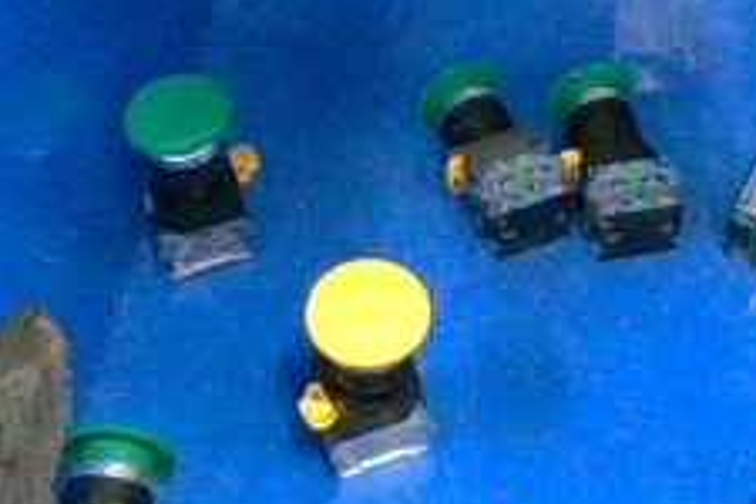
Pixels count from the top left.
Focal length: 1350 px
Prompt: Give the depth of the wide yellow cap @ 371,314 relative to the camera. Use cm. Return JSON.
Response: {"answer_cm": 43.0}

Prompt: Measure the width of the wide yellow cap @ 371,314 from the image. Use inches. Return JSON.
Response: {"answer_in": 1.6}

